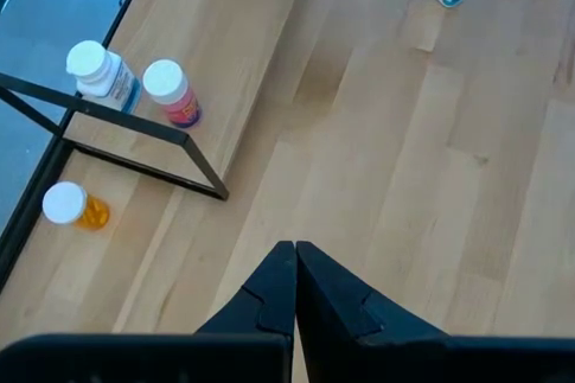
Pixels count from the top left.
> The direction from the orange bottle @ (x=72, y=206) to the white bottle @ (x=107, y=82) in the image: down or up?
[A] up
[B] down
[A]
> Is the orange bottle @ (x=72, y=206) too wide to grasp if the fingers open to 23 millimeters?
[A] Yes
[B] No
[A]
